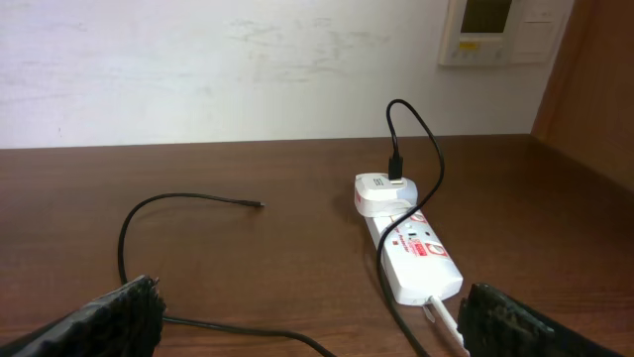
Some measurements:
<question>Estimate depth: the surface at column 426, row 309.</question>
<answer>Roughly 11.5 in</answer>
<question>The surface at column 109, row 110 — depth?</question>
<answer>Roughly 22.2 in</answer>
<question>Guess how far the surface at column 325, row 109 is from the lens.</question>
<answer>Roughly 24.0 in</answer>
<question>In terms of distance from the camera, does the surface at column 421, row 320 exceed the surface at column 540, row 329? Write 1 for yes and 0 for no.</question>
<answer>1</answer>
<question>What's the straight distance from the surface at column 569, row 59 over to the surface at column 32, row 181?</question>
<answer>Roughly 36.3 in</answer>
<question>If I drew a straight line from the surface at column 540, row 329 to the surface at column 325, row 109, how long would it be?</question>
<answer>Roughly 22.4 in</answer>
